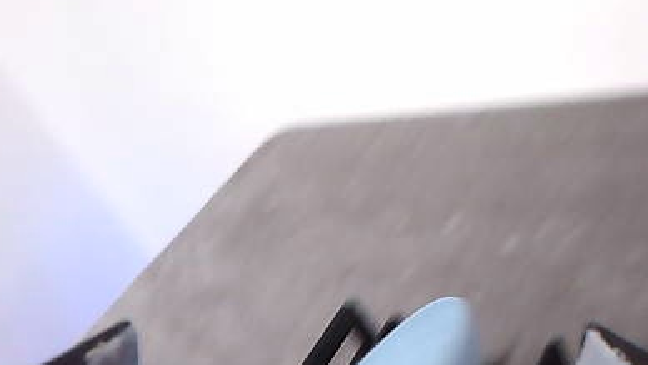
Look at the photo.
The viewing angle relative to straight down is 62 degrees.
